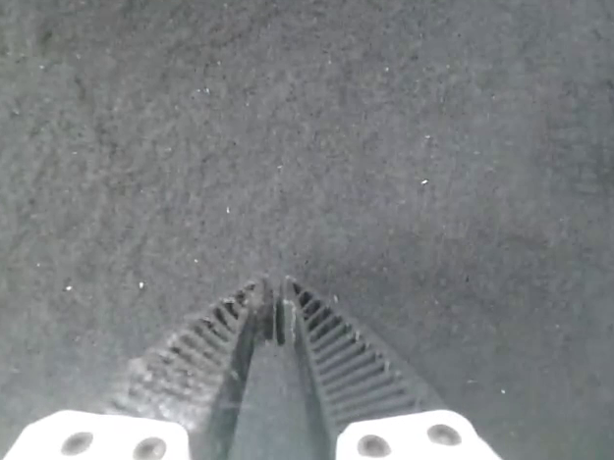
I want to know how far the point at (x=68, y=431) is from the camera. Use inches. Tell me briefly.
The point at (x=68, y=431) sits 2.9 in from the camera.
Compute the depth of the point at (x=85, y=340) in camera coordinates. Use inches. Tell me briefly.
The distance between the lens and the point at (x=85, y=340) is 5.7 in.
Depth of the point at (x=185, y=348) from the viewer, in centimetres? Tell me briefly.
The distance between the lens and the point at (x=185, y=348) is 9.8 cm.
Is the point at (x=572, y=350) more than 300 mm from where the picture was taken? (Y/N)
N.
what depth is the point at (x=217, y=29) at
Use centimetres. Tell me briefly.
From the lens, the point at (x=217, y=29) is about 14.7 cm away.
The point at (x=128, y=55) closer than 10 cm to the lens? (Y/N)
N.
